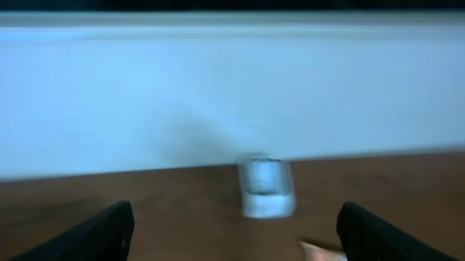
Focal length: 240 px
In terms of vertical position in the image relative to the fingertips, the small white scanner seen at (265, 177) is further up.
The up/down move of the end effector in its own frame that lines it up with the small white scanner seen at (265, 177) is 10.1 in down.
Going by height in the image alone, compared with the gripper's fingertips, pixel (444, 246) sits lower.
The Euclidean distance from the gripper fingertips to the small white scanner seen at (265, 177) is 17.6 in.
